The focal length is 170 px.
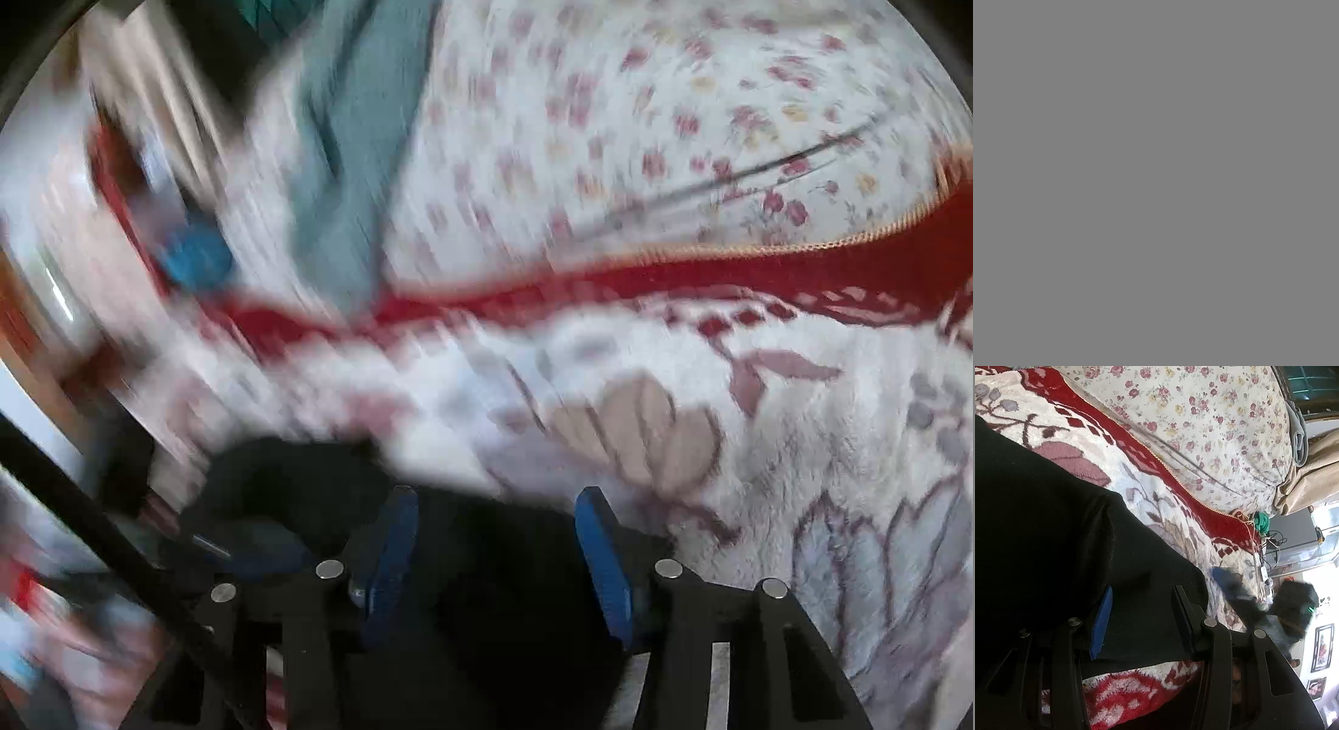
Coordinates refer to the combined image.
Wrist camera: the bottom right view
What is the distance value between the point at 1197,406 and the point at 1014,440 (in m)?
0.414

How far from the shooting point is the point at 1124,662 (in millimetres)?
119

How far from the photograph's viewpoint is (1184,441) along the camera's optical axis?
36.5 cm

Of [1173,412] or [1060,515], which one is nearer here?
[1060,515]

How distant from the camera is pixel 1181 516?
1.075 feet

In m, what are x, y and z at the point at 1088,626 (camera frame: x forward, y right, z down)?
(0.071, -0.032, 0.037)

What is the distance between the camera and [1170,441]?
35.1 centimetres

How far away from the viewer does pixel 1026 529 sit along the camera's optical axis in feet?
0.265

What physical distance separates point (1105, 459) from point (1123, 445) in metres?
0.088

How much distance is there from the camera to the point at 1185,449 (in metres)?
0.380

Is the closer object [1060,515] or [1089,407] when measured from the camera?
[1060,515]

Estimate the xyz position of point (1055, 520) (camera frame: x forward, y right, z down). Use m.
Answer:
(0.095, -0.065, -0.018)

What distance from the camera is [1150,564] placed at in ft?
0.507

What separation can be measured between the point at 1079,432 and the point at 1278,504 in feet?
2.961

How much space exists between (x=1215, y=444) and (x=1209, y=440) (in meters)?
0.031

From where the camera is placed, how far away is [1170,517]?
0.887 feet

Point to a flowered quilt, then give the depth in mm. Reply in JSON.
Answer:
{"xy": [1199, 422], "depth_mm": 346}

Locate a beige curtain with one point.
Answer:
(1325, 472)

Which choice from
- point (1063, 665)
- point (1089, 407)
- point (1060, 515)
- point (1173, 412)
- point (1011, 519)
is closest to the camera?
point (1063, 665)
